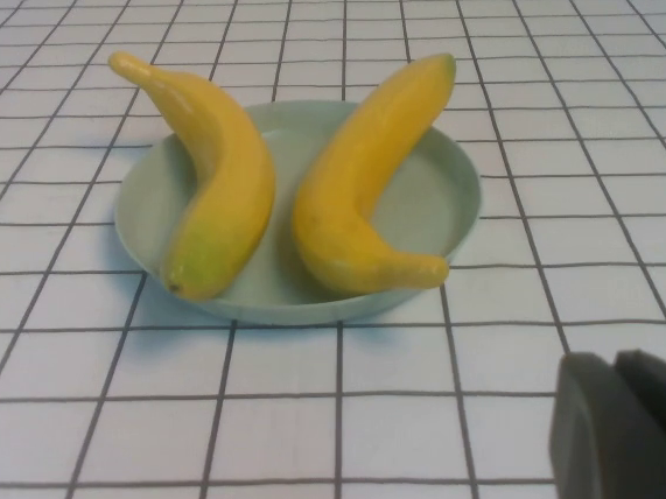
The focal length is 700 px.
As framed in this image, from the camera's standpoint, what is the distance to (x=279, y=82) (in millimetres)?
495

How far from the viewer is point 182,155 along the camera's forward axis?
400 mm

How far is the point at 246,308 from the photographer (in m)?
0.30

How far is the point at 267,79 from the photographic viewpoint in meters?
0.50

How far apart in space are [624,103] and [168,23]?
13.74 inches

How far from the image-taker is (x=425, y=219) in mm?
368

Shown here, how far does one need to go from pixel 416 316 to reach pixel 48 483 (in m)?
0.16

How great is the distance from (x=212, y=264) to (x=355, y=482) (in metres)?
0.10

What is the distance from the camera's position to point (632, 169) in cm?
41.4

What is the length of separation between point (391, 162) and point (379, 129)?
18 millimetres

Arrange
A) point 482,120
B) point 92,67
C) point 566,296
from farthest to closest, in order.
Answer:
point 92,67
point 482,120
point 566,296

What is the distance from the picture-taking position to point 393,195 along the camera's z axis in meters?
0.39

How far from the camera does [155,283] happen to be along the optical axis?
33.2 cm

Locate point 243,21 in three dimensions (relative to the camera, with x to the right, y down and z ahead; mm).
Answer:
(-73, -184, 577)

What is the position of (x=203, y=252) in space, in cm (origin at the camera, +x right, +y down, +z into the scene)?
(-5.2, 0.1, 28.4)

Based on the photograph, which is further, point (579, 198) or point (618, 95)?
point (618, 95)

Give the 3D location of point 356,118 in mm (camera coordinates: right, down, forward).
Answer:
(12, -68, 368)

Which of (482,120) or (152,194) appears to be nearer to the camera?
(152,194)

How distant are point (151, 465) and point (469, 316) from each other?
0.494 feet

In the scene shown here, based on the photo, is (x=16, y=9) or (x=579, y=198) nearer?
(x=579, y=198)

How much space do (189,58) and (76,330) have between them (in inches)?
10.84

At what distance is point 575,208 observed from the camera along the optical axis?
38.4 cm

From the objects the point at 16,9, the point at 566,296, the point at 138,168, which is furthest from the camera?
the point at 16,9
